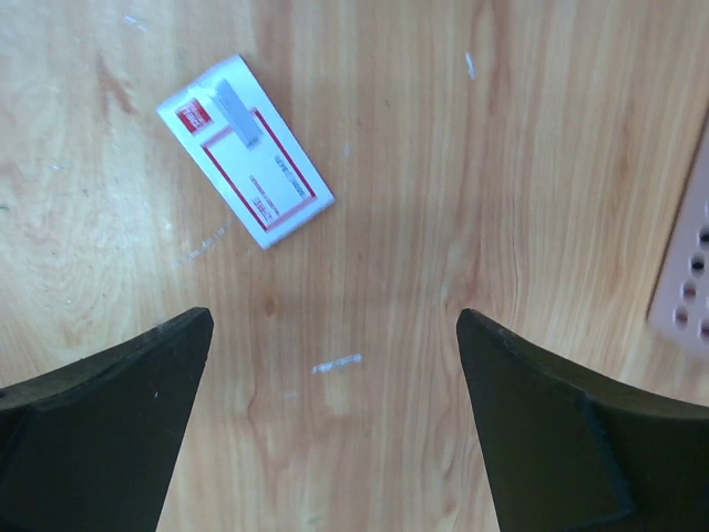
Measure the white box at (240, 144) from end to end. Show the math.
True span ≈ 6.9 cm
Opposite edges: (195, 79), (297, 226)
Apparent span = sqrt((297 - 195)^2 + (226 - 79)^2) = 179 px
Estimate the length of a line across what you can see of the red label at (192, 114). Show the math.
True span ≈ 1.0 cm
Opposite edges: (185, 104), (201, 127)
Apparent span = sqrt((201 - 185)^2 + (127 - 104)^2) = 28 px
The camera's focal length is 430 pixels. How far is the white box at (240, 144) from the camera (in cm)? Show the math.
Depth = focal length * true span / apparent span = 430 * 6.9 / 179 = 16.6 cm
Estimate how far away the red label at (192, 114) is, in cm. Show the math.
Depth = focal length * true span / apparent span = 430 * 1.0 / 28 = 15.4 cm
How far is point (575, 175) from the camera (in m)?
0.218
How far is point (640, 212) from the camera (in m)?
0.232
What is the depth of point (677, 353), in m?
0.270
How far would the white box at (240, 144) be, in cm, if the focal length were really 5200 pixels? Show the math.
Depth = focal length * true span / apparent span = 5200 * 6.9 / 179 = 200.4 cm
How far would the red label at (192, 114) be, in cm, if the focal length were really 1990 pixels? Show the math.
Depth = focal length * true span / apparent span = 1990 * 1.0 / 28 = 71.1 cm
